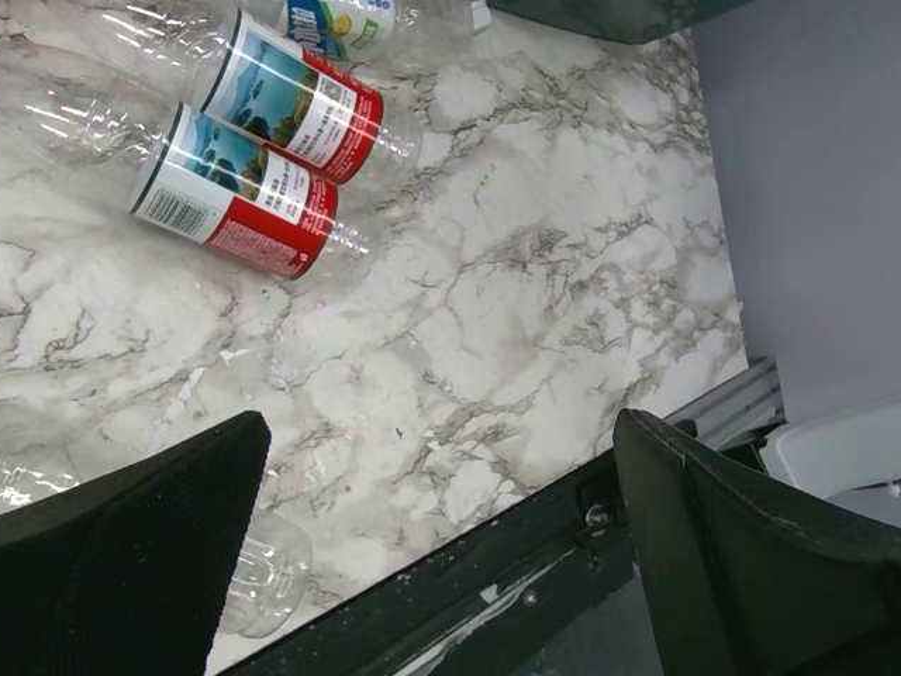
What's the left-right separation from the fingertips to the bottle at pixel 121,144? Give it in centimeters. Return JSON. Positive means right. -> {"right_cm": -16.5}
Please estimate how far the bottle at pixel 121,144 lies ahead of the gripper tips along its pointing axis. Give it in centimeters. Return JSON. -> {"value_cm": 19.1}
